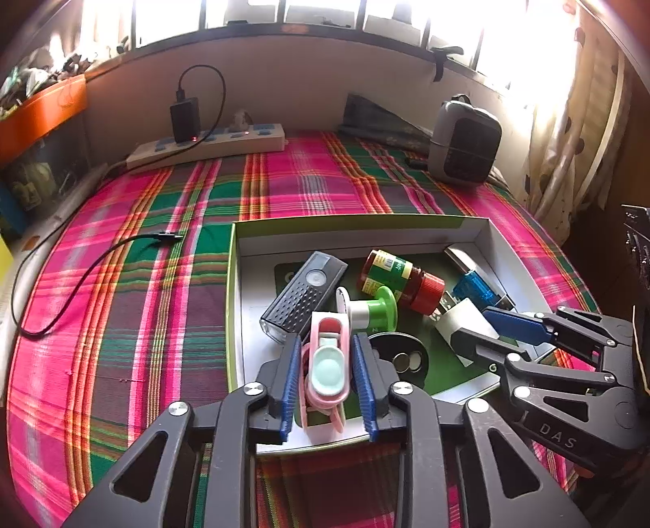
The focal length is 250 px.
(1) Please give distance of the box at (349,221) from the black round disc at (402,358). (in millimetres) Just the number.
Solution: 107
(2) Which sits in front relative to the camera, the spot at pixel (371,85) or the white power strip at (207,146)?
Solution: white power strip at (207,146)
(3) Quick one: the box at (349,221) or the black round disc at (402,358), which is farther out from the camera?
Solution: box
